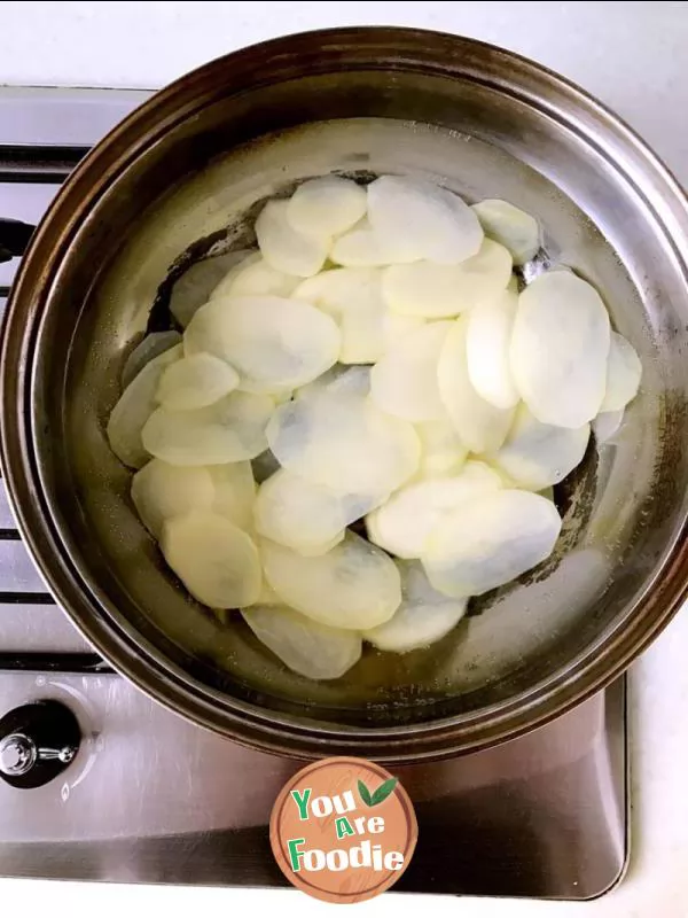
approx. length of the boiled potato slice near (561, 349) ... 62 mm.
estimated 3D distance, the boiled potato slice near (561, 349) to the pile of potato slices near (369, 419) ... 82 mm.
object width the pile of potato slices near (369, 419) ... 202 mm.
required jaw opening for the boiled potato slice near (561, 349) ... 39 mm.
